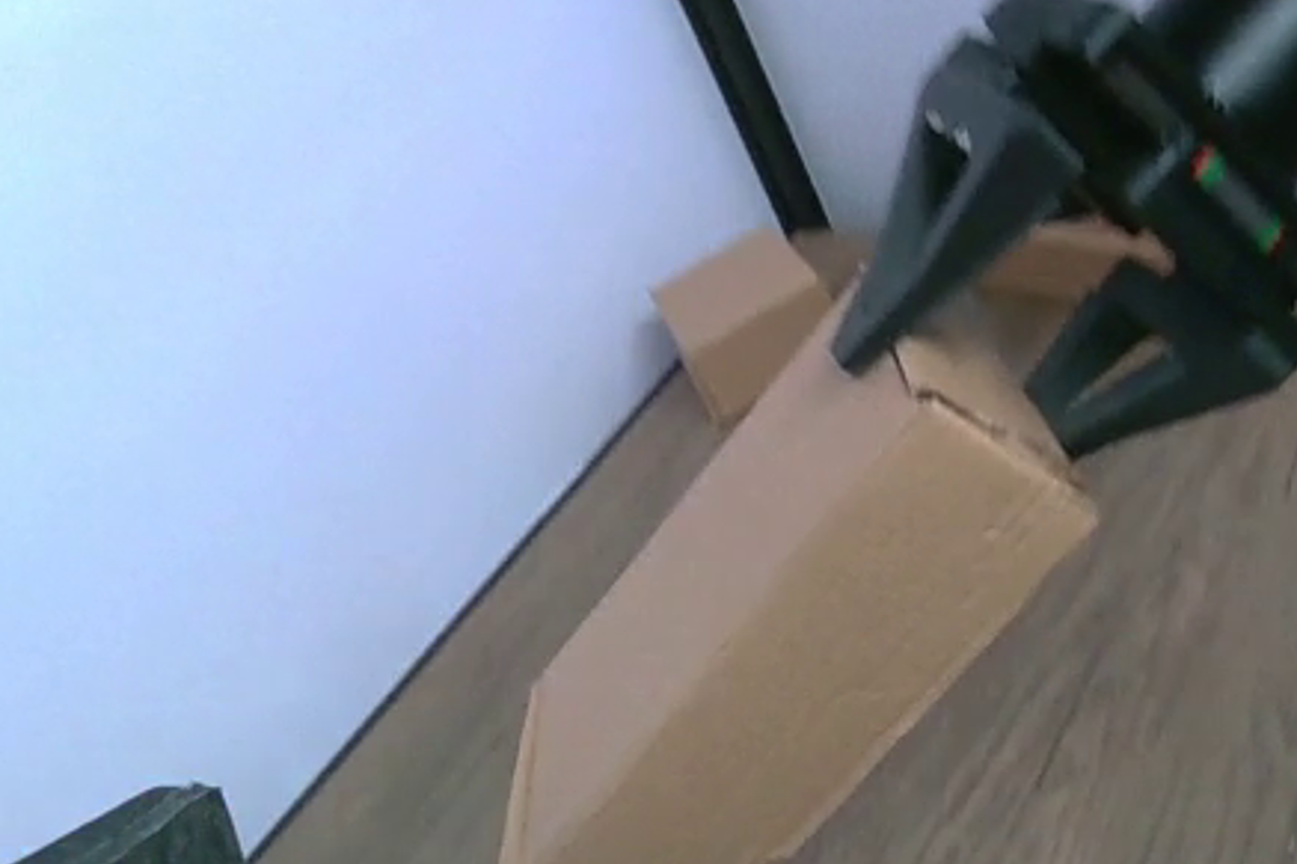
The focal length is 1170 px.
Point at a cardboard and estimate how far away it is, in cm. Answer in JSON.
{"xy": [740, 313], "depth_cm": 77.6}
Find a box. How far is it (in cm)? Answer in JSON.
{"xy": [871, 524], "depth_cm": 26.5}
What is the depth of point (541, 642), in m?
0.70
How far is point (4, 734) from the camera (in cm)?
57.7
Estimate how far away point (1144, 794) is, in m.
0.47
